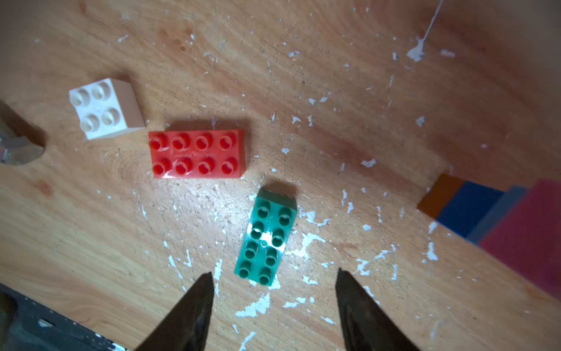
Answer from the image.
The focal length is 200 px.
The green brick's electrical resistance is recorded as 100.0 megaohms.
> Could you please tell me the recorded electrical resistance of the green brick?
The green brick's recorded electrical resistance is 100.0 megaohms.
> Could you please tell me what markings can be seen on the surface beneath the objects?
It has scattered pale, chipped-looking patches and scratches.
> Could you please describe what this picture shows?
It shows a worn wooden surface with white, red and green studded toy bricks on it, a stack of coloured blocks at the right, and two dark gripper fingers at the bottom edge.
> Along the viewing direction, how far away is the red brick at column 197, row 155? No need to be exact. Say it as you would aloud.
five inches
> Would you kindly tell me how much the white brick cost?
I'm sorry, but I can't tell its price from the photo.
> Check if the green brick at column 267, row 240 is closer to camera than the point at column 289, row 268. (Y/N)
Y
